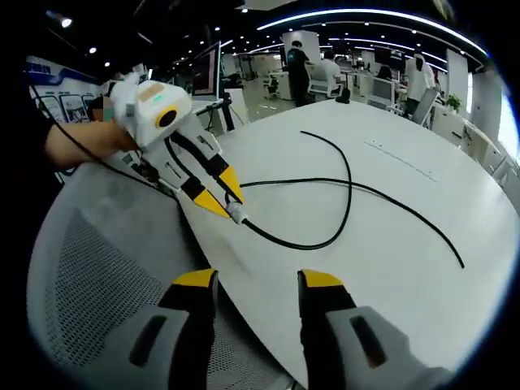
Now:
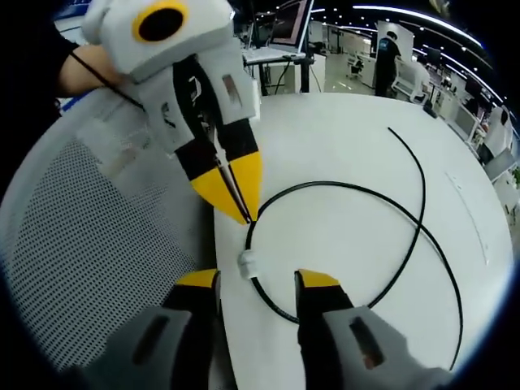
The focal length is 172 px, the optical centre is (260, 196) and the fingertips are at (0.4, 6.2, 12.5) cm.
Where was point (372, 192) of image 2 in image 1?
[304, 179]
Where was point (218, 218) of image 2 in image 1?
[201, 232]
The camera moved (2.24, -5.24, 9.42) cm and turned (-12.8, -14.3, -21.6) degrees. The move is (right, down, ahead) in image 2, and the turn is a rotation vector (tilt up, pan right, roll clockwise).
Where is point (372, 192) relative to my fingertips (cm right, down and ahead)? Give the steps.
Match in image 1: (304, 179)
Lens distortion: large, but it has little effect on this depth
Corrected for the turn = (304, 179) rotated by (12.8, 14.3, 21.6) degrees = (368, 165)
Disparity in y = 165 - 192 = -27 px
Pixels from centre = 165 - 196 = -31 px
Depth = (focal length · move down - pixels from centre · move ahead) / disparity = (172 · (-5.24) - (-31) · 9.42) / (-27) = (-901.28 - (-292.02)) / (-27) = -609.26 / (-27) = 22.6 cm
Right of the camera ≈ 17.4 cm
Down from the camera ≈ -0.7 cm
From the fingertips = (right, down, depth) - fingertips = (17.4, -0.7, 22.6) - (0.4, 6.2, 12.5) = (17.0, -6.9, 10.1) cm
Would closing now pinch that exact spot? no
